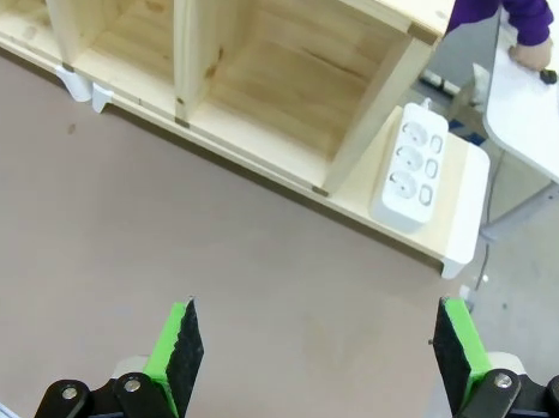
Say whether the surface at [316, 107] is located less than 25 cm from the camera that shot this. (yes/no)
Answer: no
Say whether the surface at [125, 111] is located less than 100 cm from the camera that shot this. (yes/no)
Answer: yes
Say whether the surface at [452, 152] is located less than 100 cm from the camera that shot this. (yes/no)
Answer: yes
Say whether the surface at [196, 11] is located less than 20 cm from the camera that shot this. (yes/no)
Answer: no
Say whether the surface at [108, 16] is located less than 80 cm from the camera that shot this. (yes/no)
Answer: yes
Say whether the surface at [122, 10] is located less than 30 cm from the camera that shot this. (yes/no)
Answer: no
